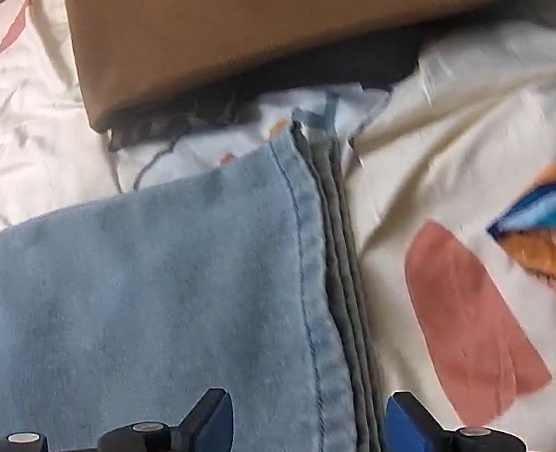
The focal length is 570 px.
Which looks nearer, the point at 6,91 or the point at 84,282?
the point at 84,282

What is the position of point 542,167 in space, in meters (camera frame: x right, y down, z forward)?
(0.117, -0.028, 0.234)

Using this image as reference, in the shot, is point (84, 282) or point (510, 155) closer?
point (510, 155)

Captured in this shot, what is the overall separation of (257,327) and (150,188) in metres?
0.122

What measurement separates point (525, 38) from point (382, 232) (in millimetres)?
141

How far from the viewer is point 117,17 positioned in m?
0.344

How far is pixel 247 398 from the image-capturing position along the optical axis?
0.870ft

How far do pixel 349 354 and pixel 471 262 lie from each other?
0.071 m

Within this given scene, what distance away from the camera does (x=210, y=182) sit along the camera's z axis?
333mm

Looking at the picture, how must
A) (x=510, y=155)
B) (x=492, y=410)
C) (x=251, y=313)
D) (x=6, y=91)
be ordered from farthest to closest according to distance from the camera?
(x=6, y=91)
(x=251, y=313)
(x=510, y=155)
(x=492, y=410)

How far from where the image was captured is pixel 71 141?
0.409 meters

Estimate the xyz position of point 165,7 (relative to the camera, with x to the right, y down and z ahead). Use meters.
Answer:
(-0.071, -0.136, 0.330)

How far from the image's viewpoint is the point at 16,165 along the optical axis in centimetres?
43.6

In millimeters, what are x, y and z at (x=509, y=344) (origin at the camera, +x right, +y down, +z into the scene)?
(99, 50, 227)

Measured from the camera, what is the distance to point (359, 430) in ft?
0.763

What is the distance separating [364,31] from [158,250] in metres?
0.168

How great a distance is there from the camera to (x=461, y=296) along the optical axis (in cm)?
24.8

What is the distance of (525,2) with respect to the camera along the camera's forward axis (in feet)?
1.010

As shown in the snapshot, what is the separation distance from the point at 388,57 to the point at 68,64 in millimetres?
304

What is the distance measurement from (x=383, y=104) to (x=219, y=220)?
0.111 meters

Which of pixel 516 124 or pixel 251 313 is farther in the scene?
pixel 251 313

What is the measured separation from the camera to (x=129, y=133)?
0.364m

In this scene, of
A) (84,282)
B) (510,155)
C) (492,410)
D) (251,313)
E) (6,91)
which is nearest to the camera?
(492,410)
